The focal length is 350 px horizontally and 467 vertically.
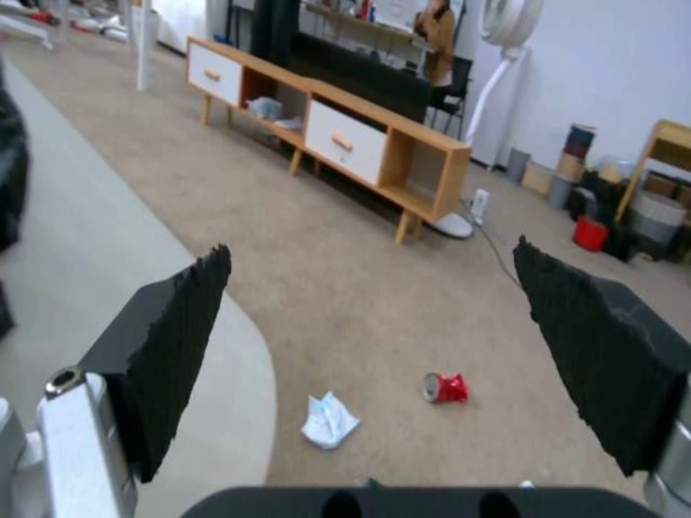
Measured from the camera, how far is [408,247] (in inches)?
65.06

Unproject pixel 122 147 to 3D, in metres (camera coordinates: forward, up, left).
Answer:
(1.609, 0.385, 1.026)

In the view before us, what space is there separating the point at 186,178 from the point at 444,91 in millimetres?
2701

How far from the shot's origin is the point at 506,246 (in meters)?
2.061

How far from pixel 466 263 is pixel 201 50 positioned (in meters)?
1.807

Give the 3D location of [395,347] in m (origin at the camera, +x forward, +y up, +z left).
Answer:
(1.044, -0.196, -0.149)

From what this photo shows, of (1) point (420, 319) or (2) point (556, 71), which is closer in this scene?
(1) point (420, 319)

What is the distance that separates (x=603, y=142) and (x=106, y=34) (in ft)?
17.384

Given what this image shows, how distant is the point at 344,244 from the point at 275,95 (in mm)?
1065

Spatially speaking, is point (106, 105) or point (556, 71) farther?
point (556, 71)

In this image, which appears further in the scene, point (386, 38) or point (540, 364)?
point (386, 38)

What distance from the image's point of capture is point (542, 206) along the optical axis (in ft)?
10.737

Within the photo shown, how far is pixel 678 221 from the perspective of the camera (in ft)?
8.839

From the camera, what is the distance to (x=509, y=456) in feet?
2.757

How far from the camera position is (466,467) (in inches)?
30.74

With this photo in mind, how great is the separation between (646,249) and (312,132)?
2798 millimetres

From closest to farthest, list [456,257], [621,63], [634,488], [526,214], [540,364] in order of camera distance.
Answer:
[634,488]
[540,364]
[456,257]
[526,214]
[621,63]

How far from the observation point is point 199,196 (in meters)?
1.444

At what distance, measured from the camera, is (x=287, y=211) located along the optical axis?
1.576 metres

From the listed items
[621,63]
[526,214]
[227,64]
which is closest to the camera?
[227,64]

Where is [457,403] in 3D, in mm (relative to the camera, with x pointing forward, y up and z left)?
(933, -289, -299)

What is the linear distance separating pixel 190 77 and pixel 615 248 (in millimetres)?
3058

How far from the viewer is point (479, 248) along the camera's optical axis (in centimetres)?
191.4
